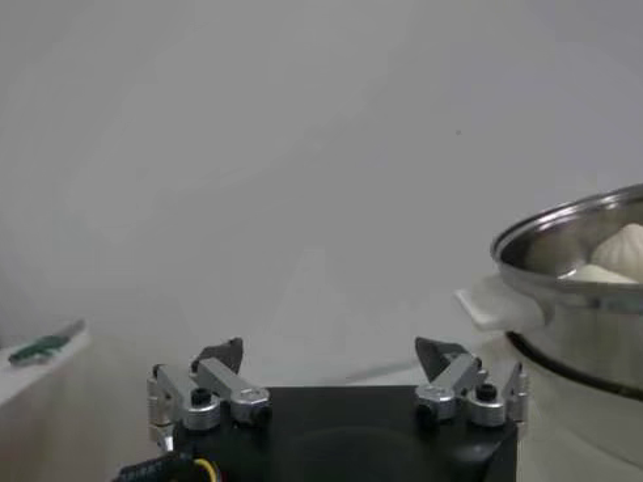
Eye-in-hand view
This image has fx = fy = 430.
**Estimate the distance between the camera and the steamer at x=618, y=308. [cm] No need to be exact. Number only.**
25

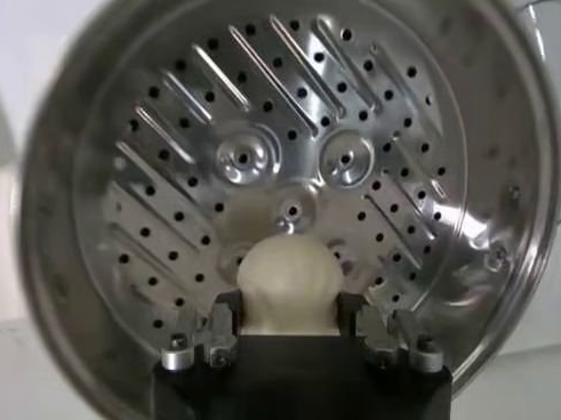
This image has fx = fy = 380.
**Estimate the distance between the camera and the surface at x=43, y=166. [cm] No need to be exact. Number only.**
19

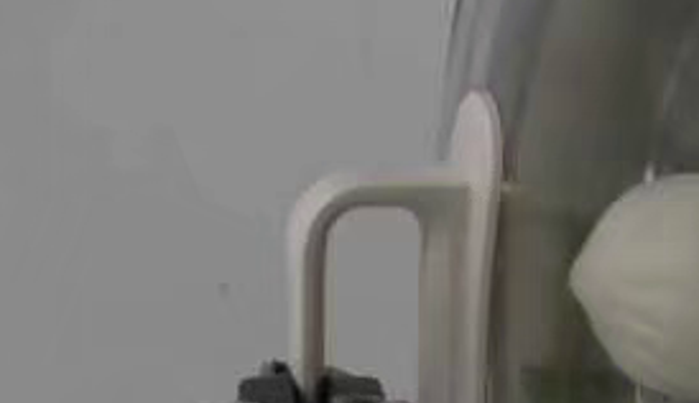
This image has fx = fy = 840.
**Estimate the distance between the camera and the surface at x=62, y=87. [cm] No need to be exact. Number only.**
48

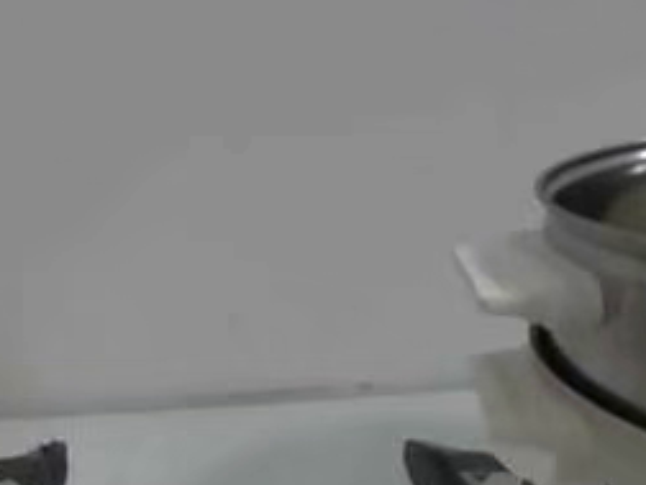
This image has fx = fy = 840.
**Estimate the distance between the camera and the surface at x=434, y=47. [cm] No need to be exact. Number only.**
66

